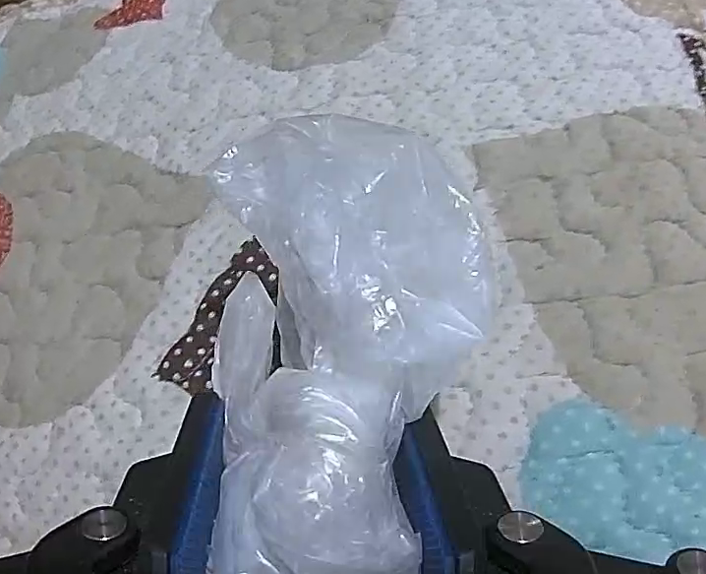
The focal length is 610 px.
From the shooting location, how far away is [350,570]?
3.25 inches

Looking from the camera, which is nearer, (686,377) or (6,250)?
(686,377)

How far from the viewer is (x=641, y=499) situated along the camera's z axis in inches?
5.03

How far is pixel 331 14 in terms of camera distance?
0.803ft

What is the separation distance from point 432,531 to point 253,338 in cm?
5.7

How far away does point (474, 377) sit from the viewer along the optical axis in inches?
6.11

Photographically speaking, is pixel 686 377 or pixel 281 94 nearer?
pixel 686 377

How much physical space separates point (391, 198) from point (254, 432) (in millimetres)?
51

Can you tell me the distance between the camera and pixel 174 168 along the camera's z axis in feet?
0.71

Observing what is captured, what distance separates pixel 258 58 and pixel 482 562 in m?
0.22

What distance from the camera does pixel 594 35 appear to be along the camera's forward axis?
0.21 meters

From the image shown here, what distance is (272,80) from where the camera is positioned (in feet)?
0.76

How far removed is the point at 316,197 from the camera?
4.53 inches

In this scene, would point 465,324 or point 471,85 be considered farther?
point 471,85

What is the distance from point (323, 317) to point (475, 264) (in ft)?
0.11

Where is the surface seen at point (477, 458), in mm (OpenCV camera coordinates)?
(31, 42, 144)

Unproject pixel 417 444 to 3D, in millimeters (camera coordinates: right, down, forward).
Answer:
(11, 26, 99)

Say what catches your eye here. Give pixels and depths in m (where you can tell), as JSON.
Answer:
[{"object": "quilted heart mat", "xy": [661, 205], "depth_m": 0.171}, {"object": "clear plastic bag", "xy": [356, 264]}]
